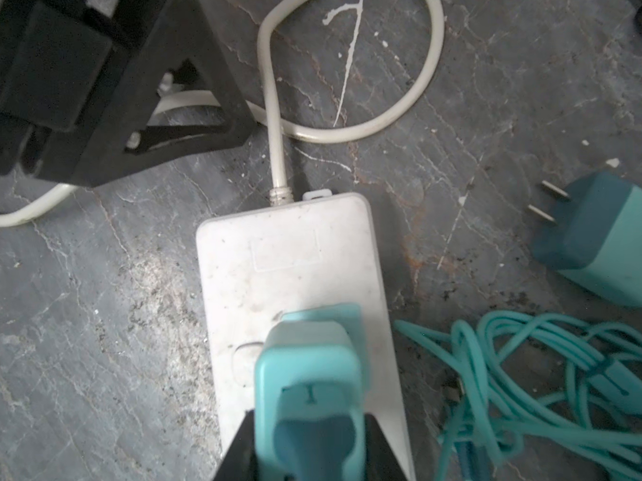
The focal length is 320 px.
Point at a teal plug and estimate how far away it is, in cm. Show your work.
Position in the image: (306, 369)
Endpoints: (255, 418), (364, 417)
Span in pixels = sqrt((364 - 255)^2 + (418 - 417)^2) = 109 px
True span ≈ 2.4 cm
Depth = focal length * true span / span in pixels = 320 * 2.4 / 109 = 7.0 cm
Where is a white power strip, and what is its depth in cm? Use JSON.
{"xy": [292, 255], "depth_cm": 13.9}
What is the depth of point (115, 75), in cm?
8.6
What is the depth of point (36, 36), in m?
0.07
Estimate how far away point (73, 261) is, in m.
0.17
